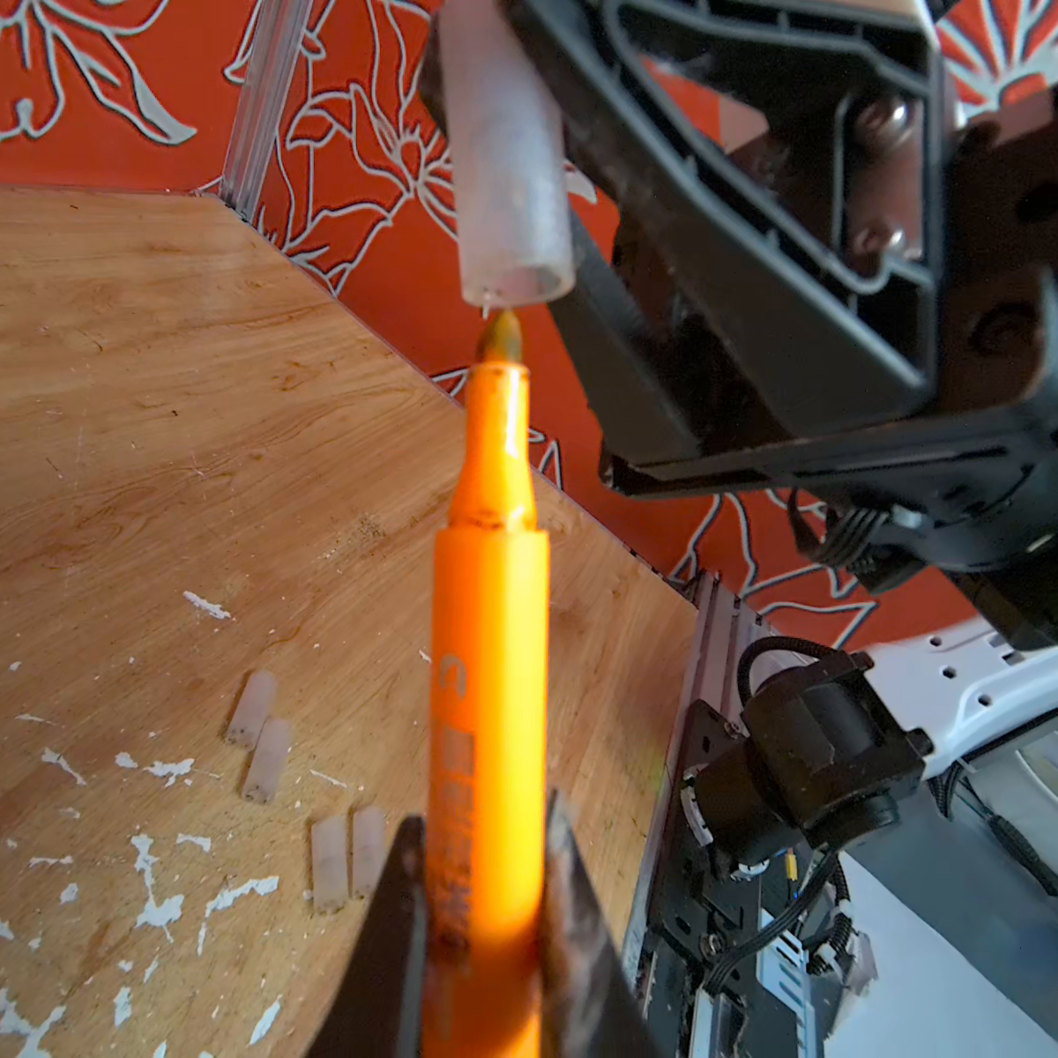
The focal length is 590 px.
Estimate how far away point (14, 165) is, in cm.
54.4
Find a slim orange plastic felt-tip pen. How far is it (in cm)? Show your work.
Pixel: (505, 641)
Edges: (432, 683), (545, 685)
Span in the image = √((545 - 432)² + (685 - 683)²) = 113 px
Actual span ≈ 1.4 cm
Depth = focal length × actual span / span in the image = 590 × 1.4 / 113 = 7.3 cm
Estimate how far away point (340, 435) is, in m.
0.51
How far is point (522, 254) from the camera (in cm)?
7.8
